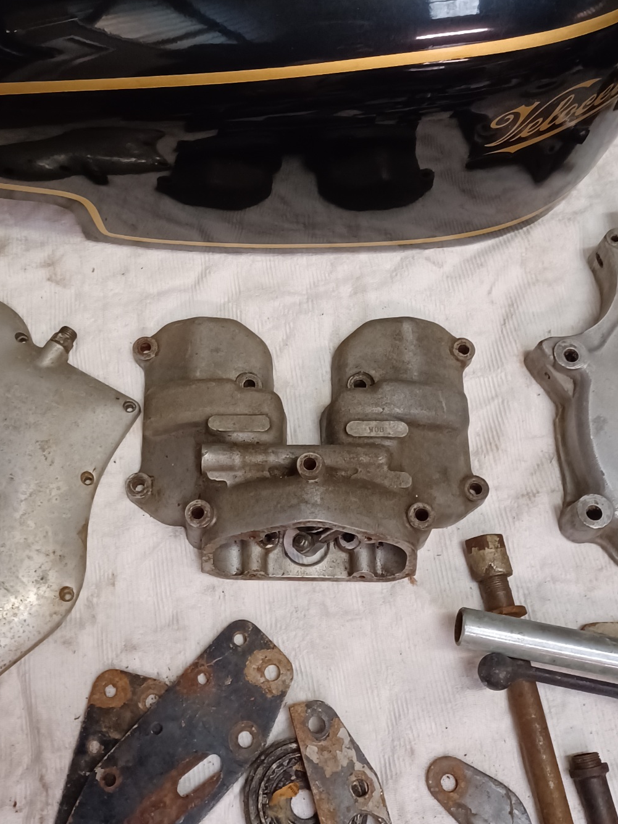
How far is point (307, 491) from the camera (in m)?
0.678
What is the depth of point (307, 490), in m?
0.678
